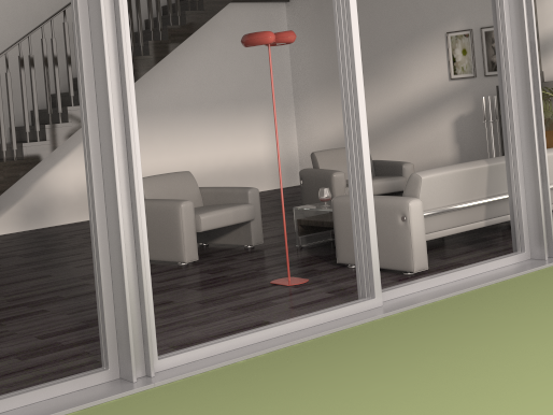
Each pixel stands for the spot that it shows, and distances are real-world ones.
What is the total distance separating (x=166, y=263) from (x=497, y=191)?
2846 millimetres

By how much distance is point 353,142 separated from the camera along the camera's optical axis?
226 inches

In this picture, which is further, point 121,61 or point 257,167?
point 257,167

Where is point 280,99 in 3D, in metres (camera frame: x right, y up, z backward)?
(0.05, 1.56, -13.76)

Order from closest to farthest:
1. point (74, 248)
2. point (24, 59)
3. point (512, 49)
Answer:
point (512, 49) → point (74, 248) → point (24, 59)

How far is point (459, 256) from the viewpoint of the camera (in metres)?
7.28

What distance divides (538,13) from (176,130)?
197 inches

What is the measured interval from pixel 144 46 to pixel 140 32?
0.69ft

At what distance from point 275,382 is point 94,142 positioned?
144cm

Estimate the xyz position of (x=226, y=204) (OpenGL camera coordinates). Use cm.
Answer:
(-44, 3, -848)

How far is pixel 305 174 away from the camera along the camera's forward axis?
9974mm

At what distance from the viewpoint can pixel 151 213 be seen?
26.8ft

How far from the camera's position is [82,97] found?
4.69 meters

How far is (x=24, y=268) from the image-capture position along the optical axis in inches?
344

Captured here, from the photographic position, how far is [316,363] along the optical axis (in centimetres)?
483

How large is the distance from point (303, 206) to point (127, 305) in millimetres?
3791

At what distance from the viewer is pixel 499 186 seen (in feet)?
23.9

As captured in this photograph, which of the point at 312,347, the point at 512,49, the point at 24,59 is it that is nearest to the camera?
the point at 312,347

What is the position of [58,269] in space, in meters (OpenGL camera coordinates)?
(-1.88, -0.52, -8.49)

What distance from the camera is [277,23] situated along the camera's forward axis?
44.8 ft

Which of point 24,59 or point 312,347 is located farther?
point 24,59

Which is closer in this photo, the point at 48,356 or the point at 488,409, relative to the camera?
the point at 488,409

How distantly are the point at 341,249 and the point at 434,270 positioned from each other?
2.46 feet
